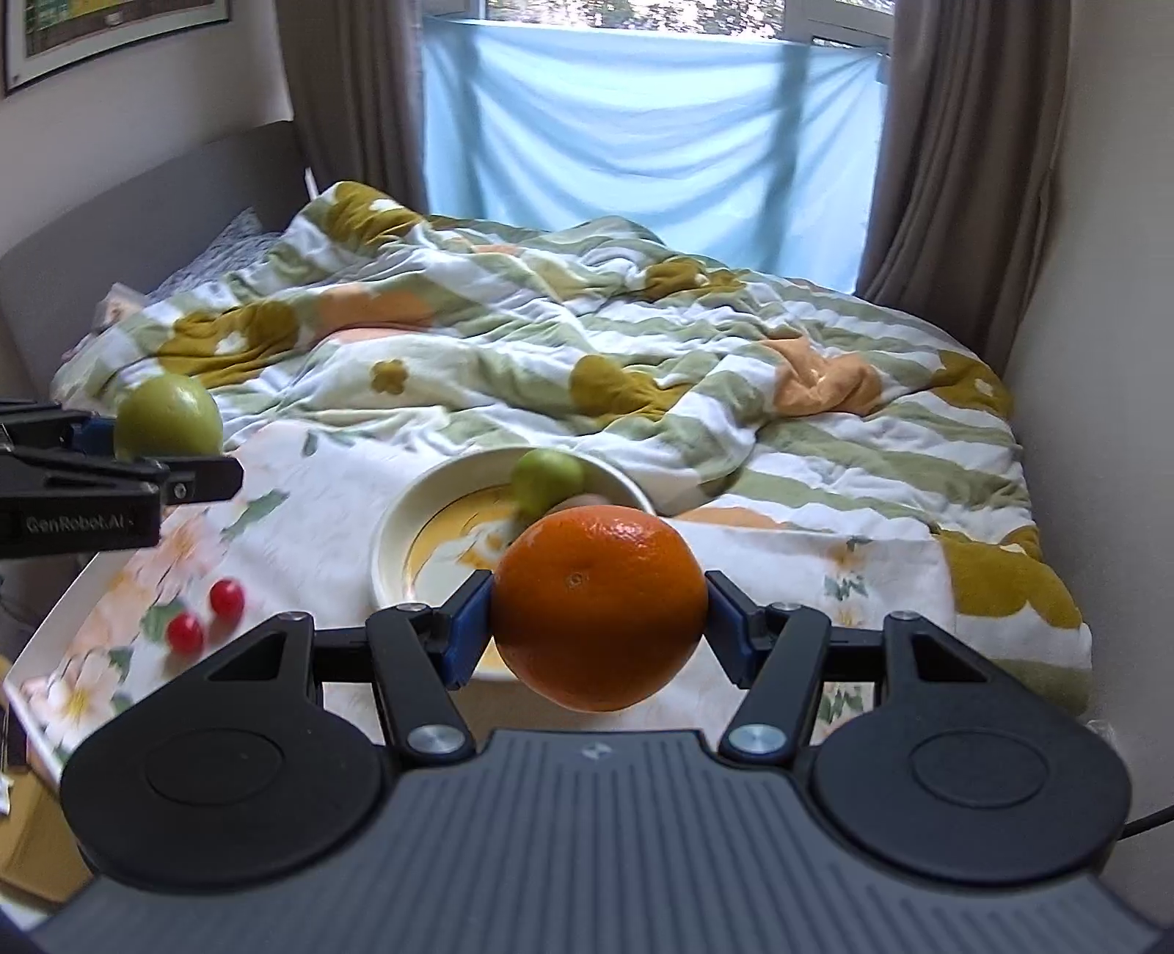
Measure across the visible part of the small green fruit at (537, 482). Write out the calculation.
Actual size ≈ 5.4 cm
Edge pixels: (513, 498), (578, 458)
Size in pixels = √((578 - 513)² + (498 - 458)²) = 76 px
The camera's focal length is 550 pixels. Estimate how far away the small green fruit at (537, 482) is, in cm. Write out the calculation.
Distance = focal length · actual size / size in pixels = 550 · 5.4 / 76 = 39.1 cm
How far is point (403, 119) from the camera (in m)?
1.24
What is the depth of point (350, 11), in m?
1.00
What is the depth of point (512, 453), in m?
0.42
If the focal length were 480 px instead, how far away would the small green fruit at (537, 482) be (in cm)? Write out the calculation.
Distance = focal length · actual size / size in pixels = 480 · 5.4 / 76 = 34.1 cm
